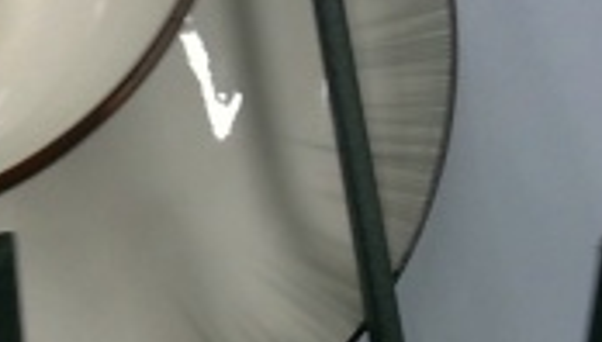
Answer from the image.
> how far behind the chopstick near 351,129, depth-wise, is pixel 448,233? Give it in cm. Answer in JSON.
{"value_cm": 3.9}
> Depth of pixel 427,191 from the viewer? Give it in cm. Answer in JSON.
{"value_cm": 16.1}
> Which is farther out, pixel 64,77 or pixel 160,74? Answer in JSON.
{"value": "pixel 160,74"}
